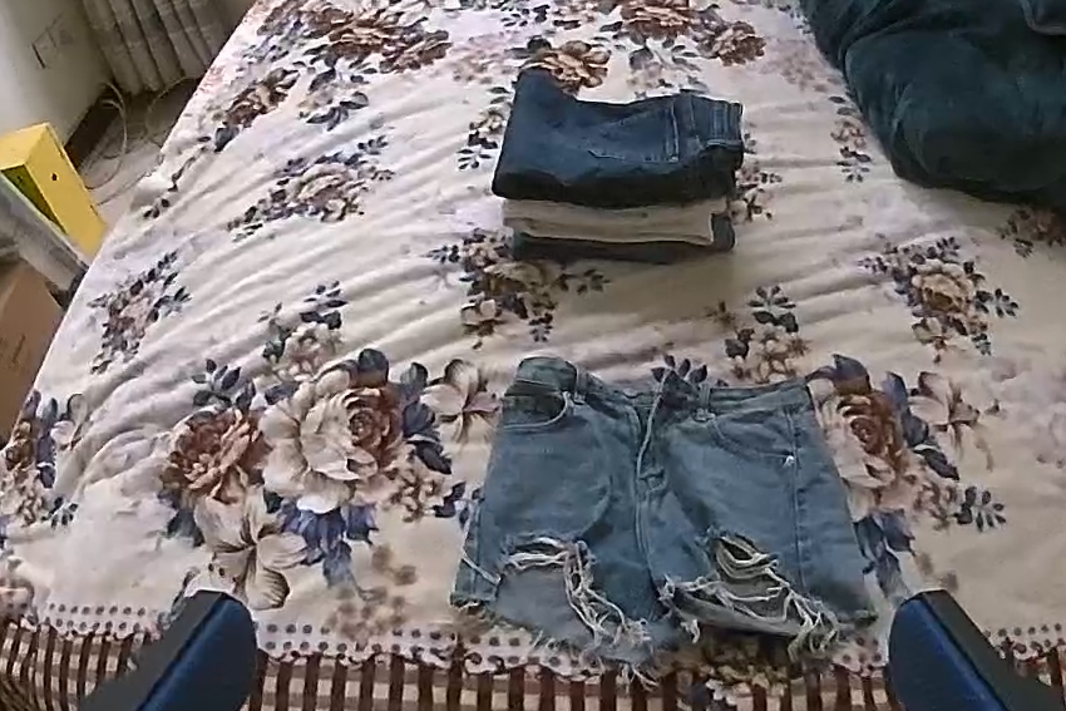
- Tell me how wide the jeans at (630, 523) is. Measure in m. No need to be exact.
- The breadth of the jeans at (630, 523) is about 0.41 meters.
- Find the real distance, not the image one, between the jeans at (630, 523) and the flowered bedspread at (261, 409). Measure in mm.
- The actual distance between the jeans at (630, 523) and the flowered bedspread at (261, 409) is close to 481 millimeters.
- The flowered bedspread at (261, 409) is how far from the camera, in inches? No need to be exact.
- From the viewpoint of this photo, the flowered bedspread at (261, 409) is 36 inches away.
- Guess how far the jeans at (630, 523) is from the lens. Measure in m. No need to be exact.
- The camera sees the jeans at (630, 523) at a depth of 0.82 meters.
